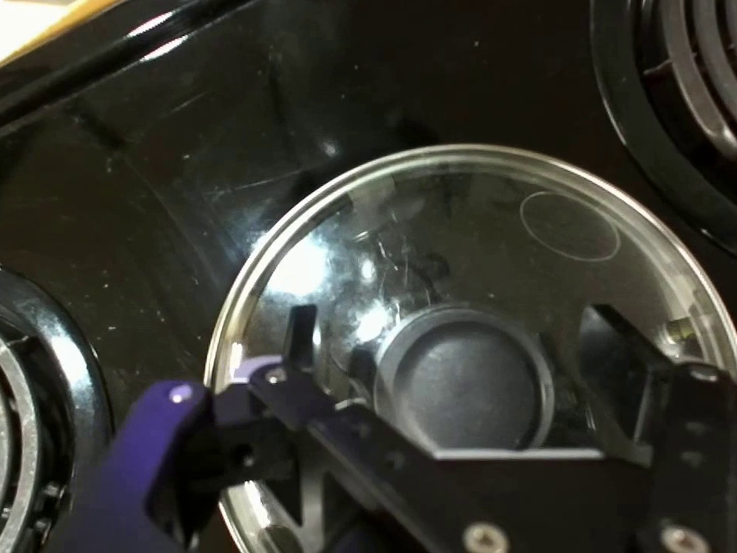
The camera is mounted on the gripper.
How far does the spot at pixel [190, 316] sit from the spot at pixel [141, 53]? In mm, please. Around 125mm.
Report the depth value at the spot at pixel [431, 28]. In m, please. I'd say 0.245m.
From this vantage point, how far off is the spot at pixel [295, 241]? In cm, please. About 22.1cm from the camera.
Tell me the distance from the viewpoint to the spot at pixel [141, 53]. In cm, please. About 25.6cm from the camera.
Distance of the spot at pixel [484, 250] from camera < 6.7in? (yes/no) no
